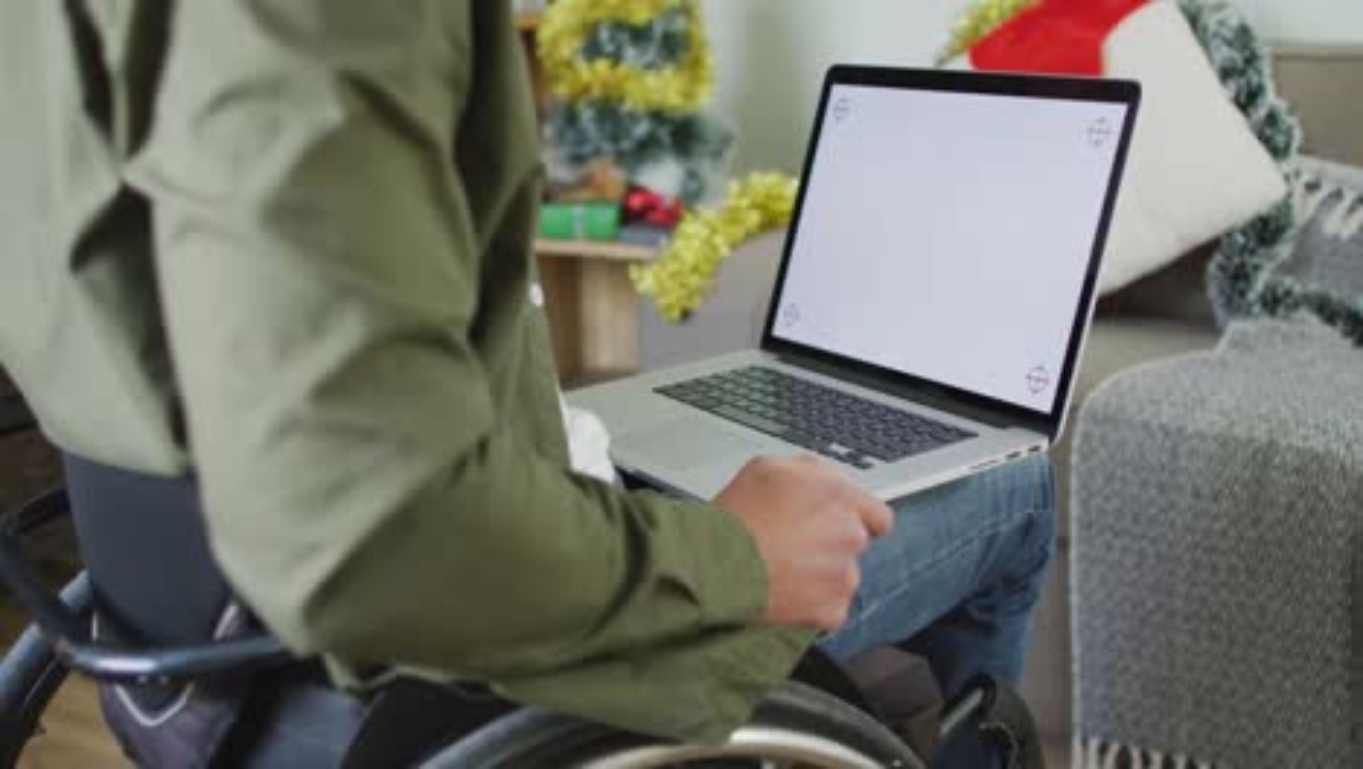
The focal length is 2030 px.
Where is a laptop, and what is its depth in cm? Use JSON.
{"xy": [907, 289], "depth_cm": 148.9}
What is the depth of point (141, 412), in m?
1.00
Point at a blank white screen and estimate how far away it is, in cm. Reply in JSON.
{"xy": [950, 234], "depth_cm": 146.8}
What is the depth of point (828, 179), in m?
1.56
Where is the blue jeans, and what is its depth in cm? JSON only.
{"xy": [959, 575], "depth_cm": 137.0}
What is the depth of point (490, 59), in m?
0.98
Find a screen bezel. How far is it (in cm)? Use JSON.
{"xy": [1096, 251], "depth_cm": 137.7}
